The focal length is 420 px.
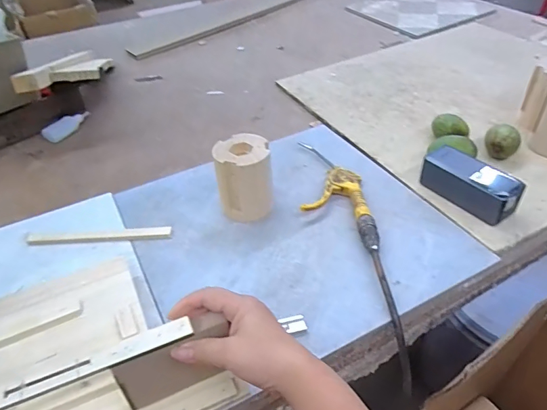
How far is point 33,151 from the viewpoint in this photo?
0.763 metres

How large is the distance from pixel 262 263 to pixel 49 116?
0.559m

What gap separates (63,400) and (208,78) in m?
0.746

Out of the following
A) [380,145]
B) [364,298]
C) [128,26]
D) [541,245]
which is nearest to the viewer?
[364,298]

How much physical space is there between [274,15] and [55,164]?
787 mm

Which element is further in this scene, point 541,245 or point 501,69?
point 501,69

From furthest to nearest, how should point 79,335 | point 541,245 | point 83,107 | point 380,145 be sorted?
point 83,107
point 380,145
point 541,245
point 79,335

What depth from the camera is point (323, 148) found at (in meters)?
0.723

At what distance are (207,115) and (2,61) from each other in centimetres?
35.8

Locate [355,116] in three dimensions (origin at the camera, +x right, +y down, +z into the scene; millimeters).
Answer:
(153, -166, 793)

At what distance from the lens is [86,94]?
2.934 feet

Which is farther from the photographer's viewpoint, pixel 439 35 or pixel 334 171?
pixel 439 35

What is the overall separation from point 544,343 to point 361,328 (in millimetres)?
343

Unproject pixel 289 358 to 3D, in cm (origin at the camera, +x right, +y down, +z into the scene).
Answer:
(1.2, 11.6, 31.3)

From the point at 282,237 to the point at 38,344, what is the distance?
12.22 inches

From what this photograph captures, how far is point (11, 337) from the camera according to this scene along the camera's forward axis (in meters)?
0.434

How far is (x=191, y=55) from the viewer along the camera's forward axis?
1.037 metres

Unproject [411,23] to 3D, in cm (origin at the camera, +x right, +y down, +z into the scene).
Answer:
(36.5, -47.9, 111.6)

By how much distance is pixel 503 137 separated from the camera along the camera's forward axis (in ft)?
2.136

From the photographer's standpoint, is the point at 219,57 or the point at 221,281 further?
the point at 219,57

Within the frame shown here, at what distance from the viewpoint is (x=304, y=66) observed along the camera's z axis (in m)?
1.031

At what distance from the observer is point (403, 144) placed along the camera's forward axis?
71.9cm

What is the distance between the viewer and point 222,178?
0.560 m
